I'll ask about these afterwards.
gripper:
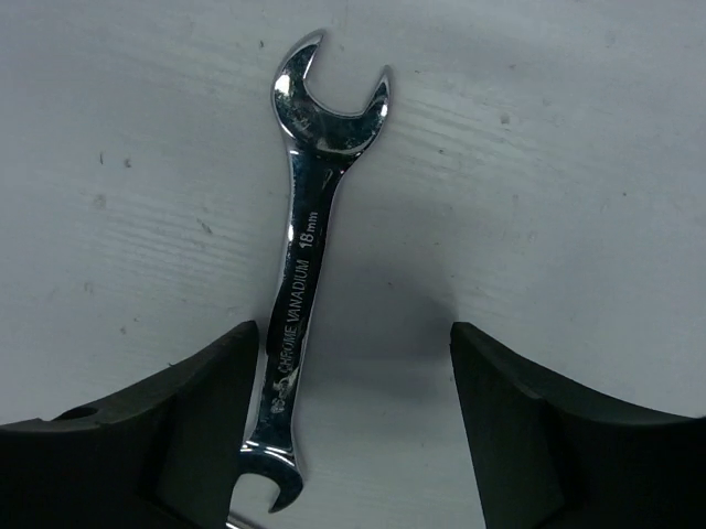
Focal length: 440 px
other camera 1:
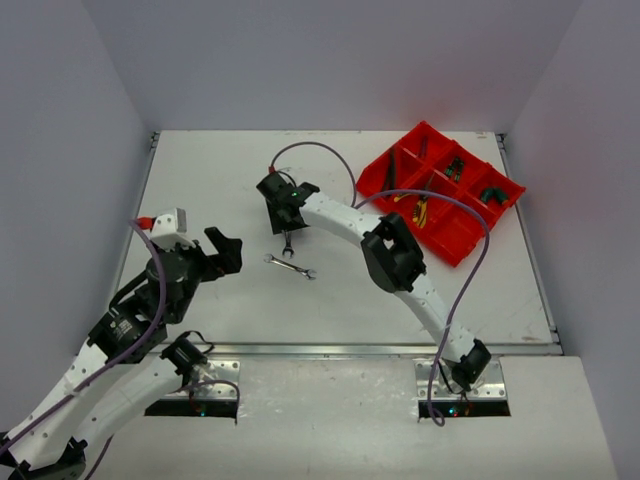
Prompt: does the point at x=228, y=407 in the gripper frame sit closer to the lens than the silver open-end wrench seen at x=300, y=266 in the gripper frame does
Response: Yes.

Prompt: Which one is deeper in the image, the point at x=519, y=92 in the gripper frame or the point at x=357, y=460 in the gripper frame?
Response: The point at x=357, y=460 in the gripper frame.

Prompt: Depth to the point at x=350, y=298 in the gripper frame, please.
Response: 0.15 m.

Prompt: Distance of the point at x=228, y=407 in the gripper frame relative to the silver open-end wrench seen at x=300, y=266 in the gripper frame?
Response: 0.05 m.

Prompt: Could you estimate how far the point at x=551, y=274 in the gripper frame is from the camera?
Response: 0.15 m.

